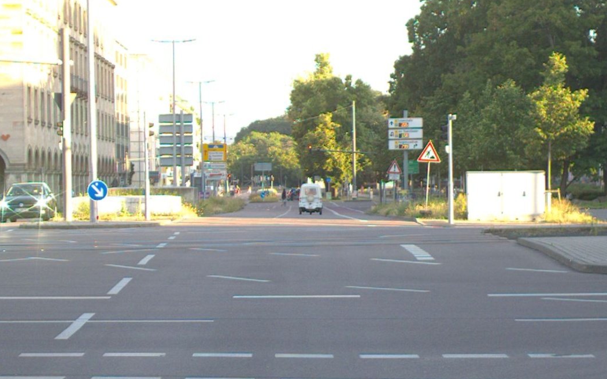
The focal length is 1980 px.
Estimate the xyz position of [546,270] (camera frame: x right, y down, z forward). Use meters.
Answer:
(3.31, 1.09, 27.07)

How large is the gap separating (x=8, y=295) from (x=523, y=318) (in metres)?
6.53

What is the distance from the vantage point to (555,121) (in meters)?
72.8

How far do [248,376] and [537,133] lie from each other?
60.2 meters

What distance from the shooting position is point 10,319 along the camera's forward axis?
1984 cm

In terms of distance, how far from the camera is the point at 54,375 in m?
14.9

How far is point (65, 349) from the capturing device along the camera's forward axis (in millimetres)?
16880

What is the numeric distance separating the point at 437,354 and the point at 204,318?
154 inches

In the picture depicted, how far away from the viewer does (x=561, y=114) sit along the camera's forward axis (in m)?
72.4

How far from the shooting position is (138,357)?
16.3 metres

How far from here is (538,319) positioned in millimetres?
19878

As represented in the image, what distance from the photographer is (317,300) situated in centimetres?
2242

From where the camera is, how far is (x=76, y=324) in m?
19.2

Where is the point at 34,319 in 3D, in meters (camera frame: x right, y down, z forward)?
(-2.70, 1.30, 19.83)

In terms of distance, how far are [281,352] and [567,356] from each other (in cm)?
241

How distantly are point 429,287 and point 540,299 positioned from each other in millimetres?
2421

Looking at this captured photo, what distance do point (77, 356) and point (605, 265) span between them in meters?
11.7

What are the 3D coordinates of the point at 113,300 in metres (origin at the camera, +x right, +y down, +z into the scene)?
(-2.17, 1.26, 22.52)
